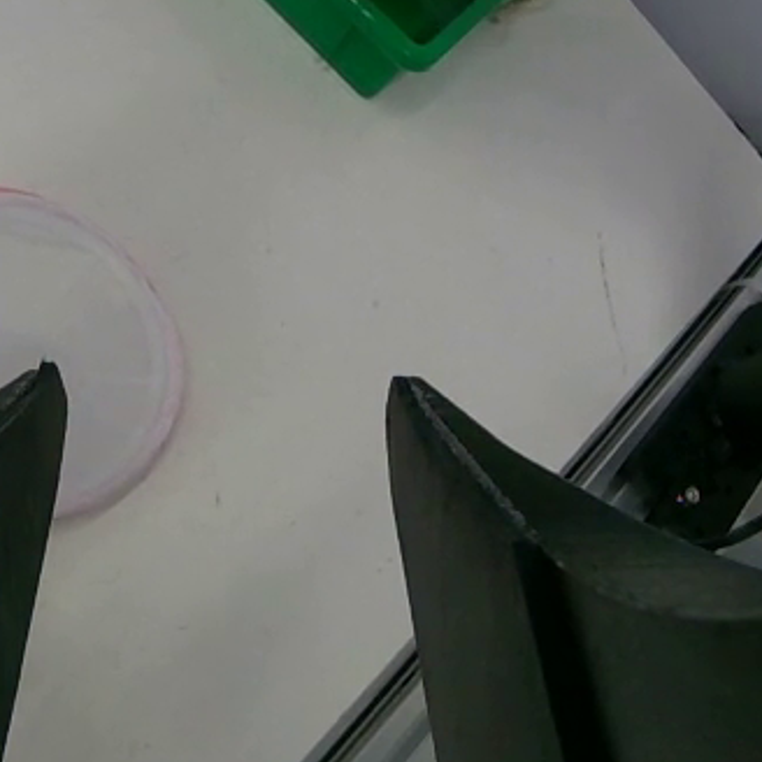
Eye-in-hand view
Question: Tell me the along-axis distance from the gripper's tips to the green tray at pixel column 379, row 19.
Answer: 357 mm

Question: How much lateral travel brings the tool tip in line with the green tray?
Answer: 69 mm right

